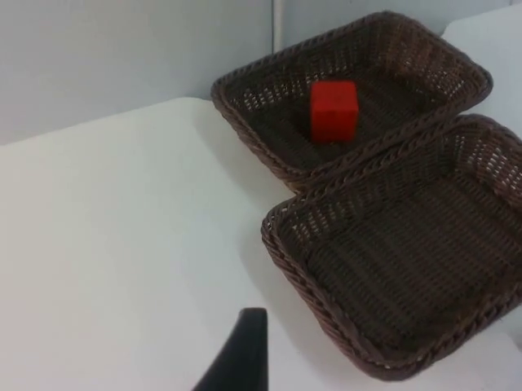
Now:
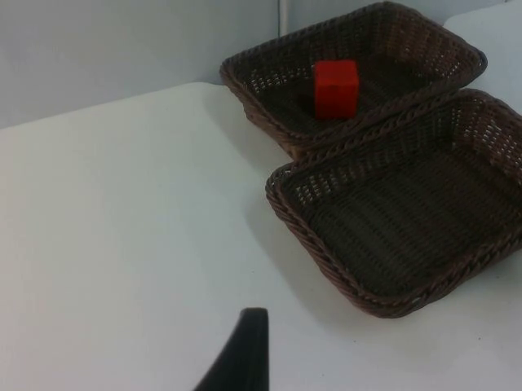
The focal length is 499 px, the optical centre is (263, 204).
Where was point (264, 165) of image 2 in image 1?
[259, 194]
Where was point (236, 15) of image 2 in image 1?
[228, 29]
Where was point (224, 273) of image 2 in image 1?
[219, 318]
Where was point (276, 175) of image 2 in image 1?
[272, 214]
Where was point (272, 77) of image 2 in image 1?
[266, 95]
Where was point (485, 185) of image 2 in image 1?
[489, 218]
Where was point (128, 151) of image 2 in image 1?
[115, 177]
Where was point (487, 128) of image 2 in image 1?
[492, 156]
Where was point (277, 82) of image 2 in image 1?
[271, 100]
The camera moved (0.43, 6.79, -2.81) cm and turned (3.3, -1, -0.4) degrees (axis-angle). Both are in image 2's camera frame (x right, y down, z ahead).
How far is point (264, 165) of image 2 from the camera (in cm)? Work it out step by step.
Match in image 1: (259, 194)
Lens distortion: small
Corrected for the turn = (259, 194) rotated by (-3.3, 1, 0.4) degrees = (268, 223)
Disparity in y = 223 - 165 = 58 px
Pixels from centre = 223 - 204 = 19 px
Depth = (focal length * move down - pixels from centre * move ahead) / disparity = (499 * 6.79 - 19 * (-2.81)) / 58 = (3388.21 - (-53.39)) / 58 = 3441.6 / 58 = 59.3 cm
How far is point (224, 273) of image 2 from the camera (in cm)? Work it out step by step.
Match in image 1: (219, 318)
Lens distortion: small
Corrected for the turn = (219, 318) rotated by (-3.3, 1, 0.4) degrees = (226, 348)
Disparity in y = 348 - 273 = 75 px
Pixels from centre = 348 - 204 = 144 px
Depth = (focal length * move down - pixels from centre * move ahead) / disparity = (499 * 6.79 - 144 * (-2.81)) / 75 = (3388.21 - (-404.64)) / 75 = 3792.85 / 75 = 50.6 cm
